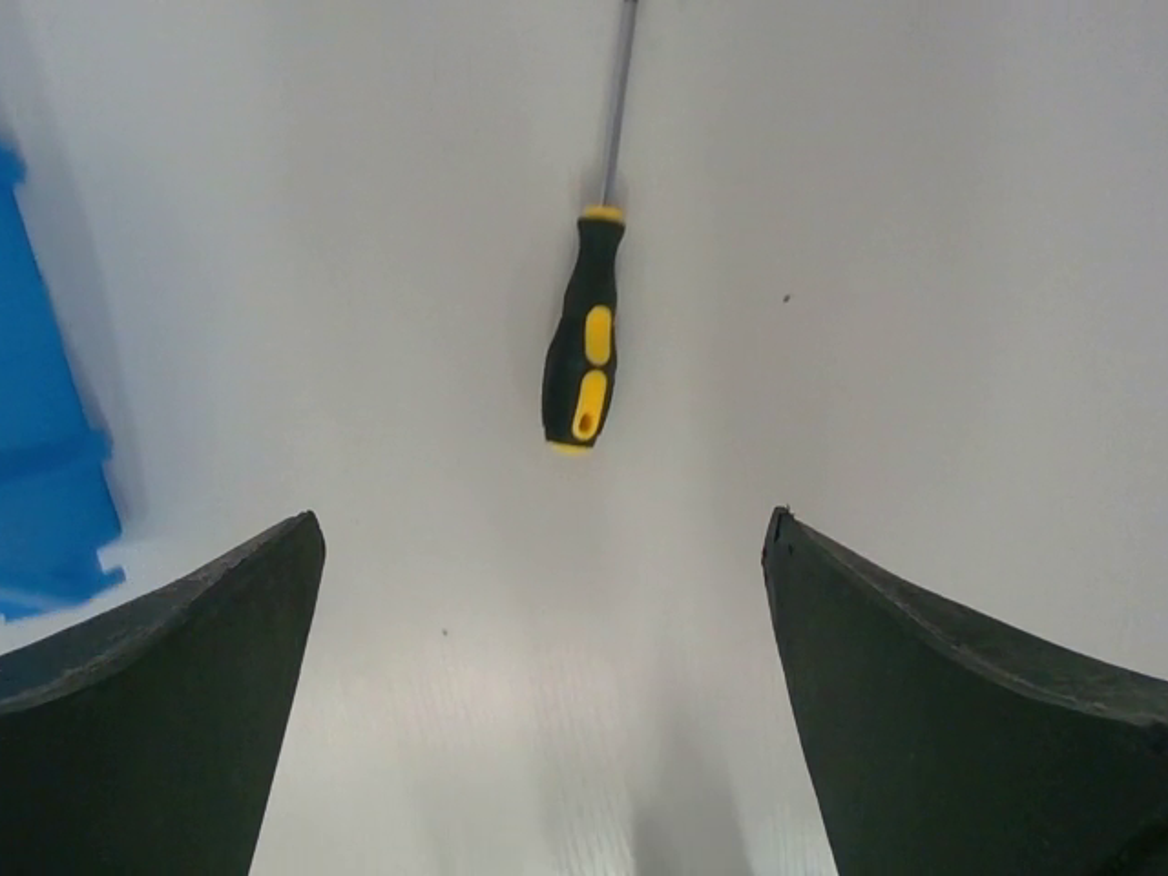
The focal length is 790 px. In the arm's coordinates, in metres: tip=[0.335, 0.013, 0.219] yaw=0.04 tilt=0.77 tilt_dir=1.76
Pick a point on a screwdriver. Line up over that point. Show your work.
Screwdriver: pixel (583, 351)
Going straight down, the gripper lands at: (609, 419)
Offset right in the picture ≈ -0.010 m
Offset up in the picture ≈ 0.029 m
Picture right, in the arm's axes = (cos(yaw), sin(yaw)) = (cos(0.04), sin(0.04)) = (0.999, 0.040)
Picture up, in the arm's axes = (-sin(yaw), cos(yaw)) = (-0.040, 0.999)
Move = offset right × picture right + offset up × picture up = -0.010 × (0.999, 0.040) + 0.029 × (-0.040, 0.999) = (-0.011, 0.029) m
New position = tip + move = (0.335, 0.013) + (-0.011, 0.029) = (0.324, 0.042) m
Distance to move = √((-0.011)² + 0.029²) = 0.031 m
Lined up to begin with (within 0.02 m)? 0.031 ≥ 0.02, so no
